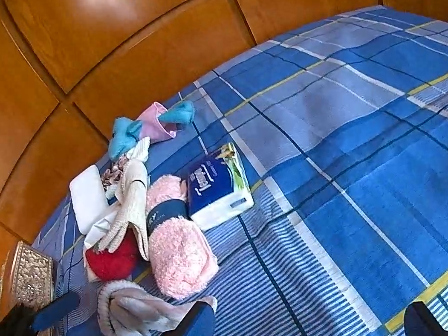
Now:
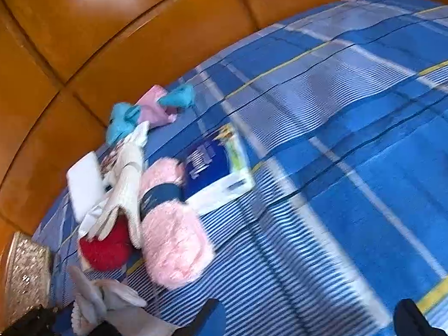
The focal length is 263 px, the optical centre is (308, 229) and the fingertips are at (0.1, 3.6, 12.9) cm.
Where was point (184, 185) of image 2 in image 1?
[188, 201]
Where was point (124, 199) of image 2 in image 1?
[133, 216]
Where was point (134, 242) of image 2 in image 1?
[143, 256]
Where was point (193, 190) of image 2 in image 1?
[198, 207]
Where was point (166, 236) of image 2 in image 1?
[174, 250]
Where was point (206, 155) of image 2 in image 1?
[209, 173]
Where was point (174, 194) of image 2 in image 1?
[180, 211]
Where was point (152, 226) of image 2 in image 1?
[161, 241]
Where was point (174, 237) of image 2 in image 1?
[183, 251]
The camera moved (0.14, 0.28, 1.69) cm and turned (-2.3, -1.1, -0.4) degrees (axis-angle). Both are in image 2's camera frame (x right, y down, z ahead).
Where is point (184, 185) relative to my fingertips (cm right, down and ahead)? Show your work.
Match in image 1: (188, 201)
Lens distortion: too large to triangulate
Depth ≈ 18.9 cm
Right of the camera ≈ -9.8 cm
Down from the camera ≈ -3.5 cm
Offset = (right, down, depth) - fingertips = (-9.8, -3.5, 18.9) - (0.1, 3.6, 12.9) = (-9.9, -7.1, 6.0) cm
Would closing now pinch that exact spot? no
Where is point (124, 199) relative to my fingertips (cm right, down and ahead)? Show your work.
Match in image 1: (133, 216)
Lens distortion: too large to triangulate
Depth ≈ 15.2 cm
Right of the camera ≈ -13.1 cm
Down from the camera ≈ -2.1 cm
Offset = (right, down, depth) - fingertips = (-13.1, -2.1, 15.2) - (0.1, 3.6, 12.9) = (-13.2, -5.7, 2.3) cm
Would closing now pinch that exact spot? no
